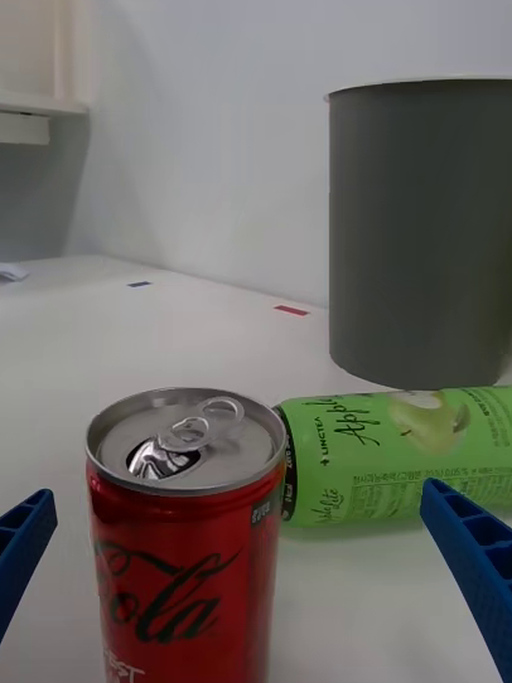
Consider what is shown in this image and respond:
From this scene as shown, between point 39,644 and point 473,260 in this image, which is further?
point 473,260

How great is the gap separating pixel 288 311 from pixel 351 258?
0.218 m

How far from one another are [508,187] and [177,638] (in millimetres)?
348

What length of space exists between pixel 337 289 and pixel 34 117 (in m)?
0.742

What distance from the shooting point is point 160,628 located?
0.118 m

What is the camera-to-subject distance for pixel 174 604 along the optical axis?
115 millimetres

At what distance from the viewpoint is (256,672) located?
0.141 meters

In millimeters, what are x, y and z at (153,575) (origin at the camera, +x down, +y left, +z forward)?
(55, 24, 113)

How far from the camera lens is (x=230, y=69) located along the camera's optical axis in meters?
0.667

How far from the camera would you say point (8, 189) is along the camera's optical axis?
1089 millimetres

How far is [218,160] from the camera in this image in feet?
2.352

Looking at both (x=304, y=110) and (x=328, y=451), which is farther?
(x=304, y=110)

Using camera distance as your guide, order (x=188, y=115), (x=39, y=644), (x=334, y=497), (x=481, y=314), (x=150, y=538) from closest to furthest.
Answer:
(x=150, y=538), (x=39, y=644), (x=334, y=497), (x=481, y=314), (x=188, y=115)

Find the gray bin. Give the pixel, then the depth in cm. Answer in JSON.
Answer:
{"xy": [438, 229], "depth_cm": 36.1}

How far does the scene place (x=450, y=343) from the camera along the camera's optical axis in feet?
1.301

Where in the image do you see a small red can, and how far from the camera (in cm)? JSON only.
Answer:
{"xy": [183, 575], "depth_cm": 11.3}

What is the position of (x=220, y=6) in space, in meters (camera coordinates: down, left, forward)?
(-0.439, 0.047, 0.653)

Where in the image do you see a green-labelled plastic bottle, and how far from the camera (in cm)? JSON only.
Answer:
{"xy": [413, 455], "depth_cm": 22.7}

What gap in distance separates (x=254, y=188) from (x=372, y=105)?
34.8 centimetres

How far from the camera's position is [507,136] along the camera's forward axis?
1.079 ft
